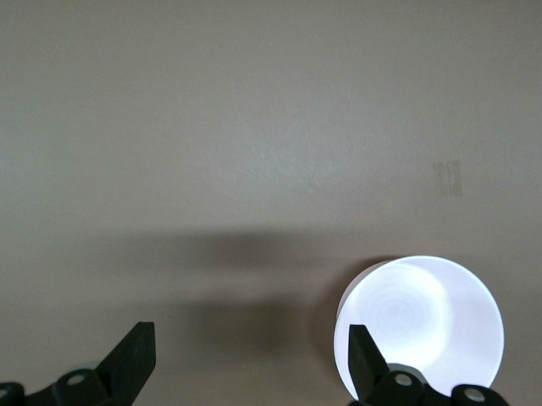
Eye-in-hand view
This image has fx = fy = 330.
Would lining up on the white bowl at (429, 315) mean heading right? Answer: yes
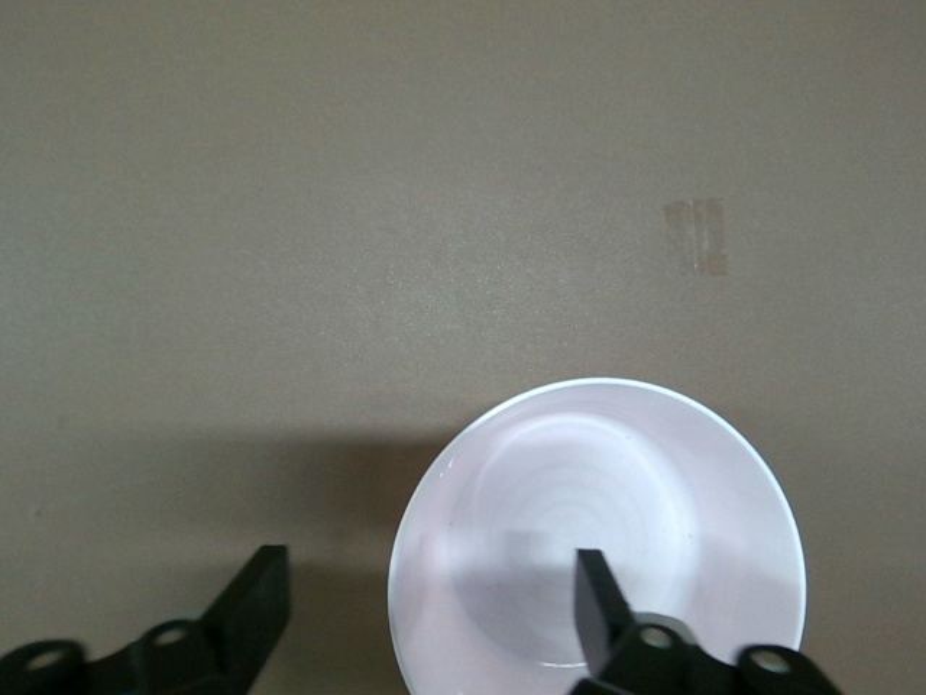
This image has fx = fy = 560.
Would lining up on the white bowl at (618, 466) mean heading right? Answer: yes
